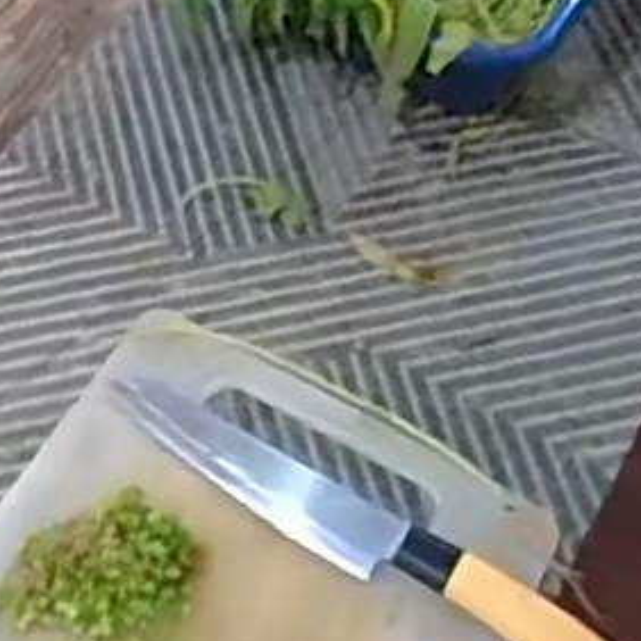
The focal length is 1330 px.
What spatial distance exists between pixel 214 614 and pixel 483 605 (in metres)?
0.127

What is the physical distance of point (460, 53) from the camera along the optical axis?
2.458 feet

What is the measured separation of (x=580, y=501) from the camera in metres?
0.700

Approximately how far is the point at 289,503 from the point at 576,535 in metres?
0.144

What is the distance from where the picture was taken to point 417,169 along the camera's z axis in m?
0.800

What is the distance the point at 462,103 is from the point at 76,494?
34.3 centimetres

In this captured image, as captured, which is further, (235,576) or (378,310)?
(378,310)

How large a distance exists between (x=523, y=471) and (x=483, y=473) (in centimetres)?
2.4

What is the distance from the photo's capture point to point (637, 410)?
0.733m

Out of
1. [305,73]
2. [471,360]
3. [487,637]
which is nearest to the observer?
[487,637]

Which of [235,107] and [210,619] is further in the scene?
[235,107]

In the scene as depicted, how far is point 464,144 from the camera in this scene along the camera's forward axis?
2.667 feet

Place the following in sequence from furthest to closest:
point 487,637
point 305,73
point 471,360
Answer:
point 305,73, point 471,360, point 487,637

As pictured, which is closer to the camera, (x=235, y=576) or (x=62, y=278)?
(x=235, y=576)

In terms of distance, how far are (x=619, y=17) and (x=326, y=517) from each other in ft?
1.310

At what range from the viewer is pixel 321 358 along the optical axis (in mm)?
735

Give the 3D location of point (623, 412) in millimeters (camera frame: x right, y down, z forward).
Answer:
(160, 48, 731)

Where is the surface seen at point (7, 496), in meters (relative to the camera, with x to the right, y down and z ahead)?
(-0.159, 0.089, 0.675)

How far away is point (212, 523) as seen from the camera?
67.1cm

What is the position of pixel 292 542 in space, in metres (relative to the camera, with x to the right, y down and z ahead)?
(-0.015, 0.108, 0.668)

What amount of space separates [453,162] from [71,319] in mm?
248

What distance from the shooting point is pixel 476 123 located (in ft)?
2.697

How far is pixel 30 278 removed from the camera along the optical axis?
747 millimetres
